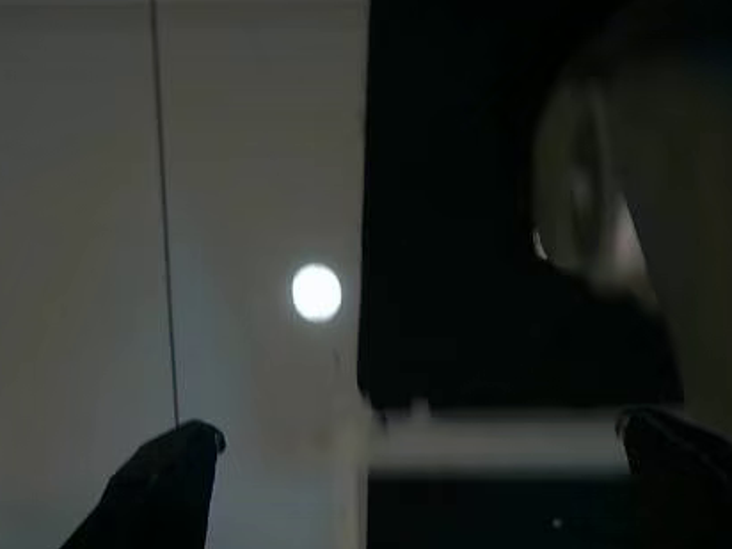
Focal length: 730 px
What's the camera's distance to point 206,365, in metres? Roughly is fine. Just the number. 0.77
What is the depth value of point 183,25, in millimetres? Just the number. 698
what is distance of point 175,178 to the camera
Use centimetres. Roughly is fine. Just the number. 74
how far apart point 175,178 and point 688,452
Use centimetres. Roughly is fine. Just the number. 70
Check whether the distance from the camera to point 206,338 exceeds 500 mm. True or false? true
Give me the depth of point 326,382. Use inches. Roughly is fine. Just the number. 29
